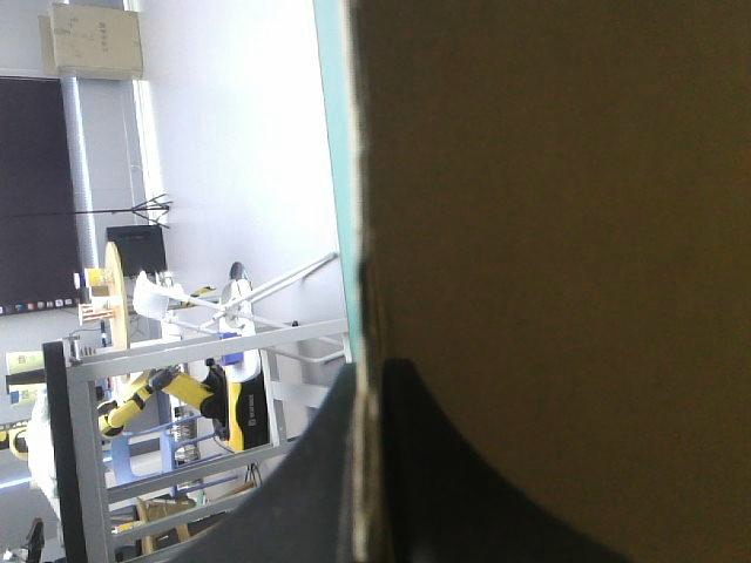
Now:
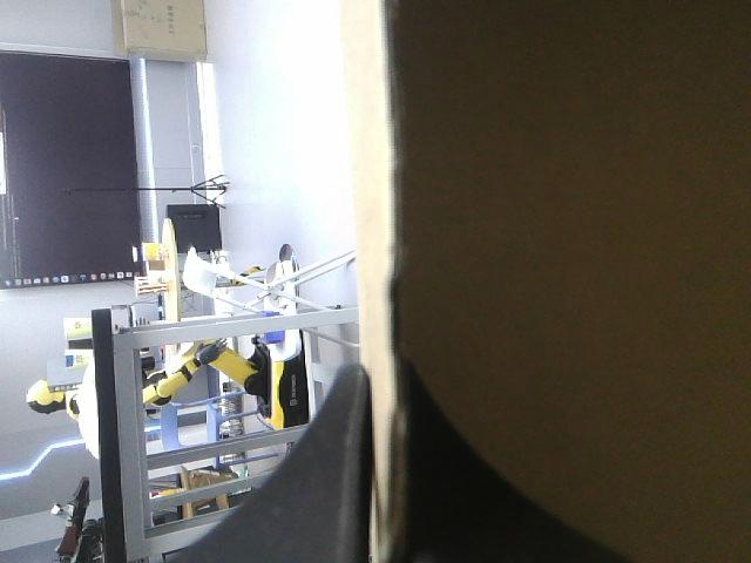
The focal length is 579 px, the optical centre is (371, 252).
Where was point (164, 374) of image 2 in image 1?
[115, 404]
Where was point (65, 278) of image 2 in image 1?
[0, 309]
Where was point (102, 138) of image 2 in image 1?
[34, 161]
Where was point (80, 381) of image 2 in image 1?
[28, 418]
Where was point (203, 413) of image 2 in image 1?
[156, 440]
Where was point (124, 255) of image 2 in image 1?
[65, 282]
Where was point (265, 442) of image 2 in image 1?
[225, 466]
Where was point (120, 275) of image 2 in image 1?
[59, 302]
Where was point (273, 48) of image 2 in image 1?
[214, 65]
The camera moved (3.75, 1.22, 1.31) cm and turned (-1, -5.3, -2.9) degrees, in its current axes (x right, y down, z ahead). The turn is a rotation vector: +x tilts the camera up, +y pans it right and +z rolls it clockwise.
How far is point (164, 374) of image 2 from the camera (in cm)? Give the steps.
Same point in image 1: (115, 404)
Lens distortion: small
With the camera's turn undone = (115, 404) rotated by (1, 5.3, 2.9) degrees = (171, 377)
Shift in x = 171 - 164 = 7 px, too small to triangulate
Depth ≈ 350.8 cm
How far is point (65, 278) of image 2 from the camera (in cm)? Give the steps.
Same point in image 1: (0, 309)
Lens distortion: small
With the camera's turn undone = (0, 309) rotated by (1, 5.3, 2.9) degrees = (70, 280)
Shift in x = 70 - 65 = 5 px, too small to triangulate
Depth ≈ 467.3 cm
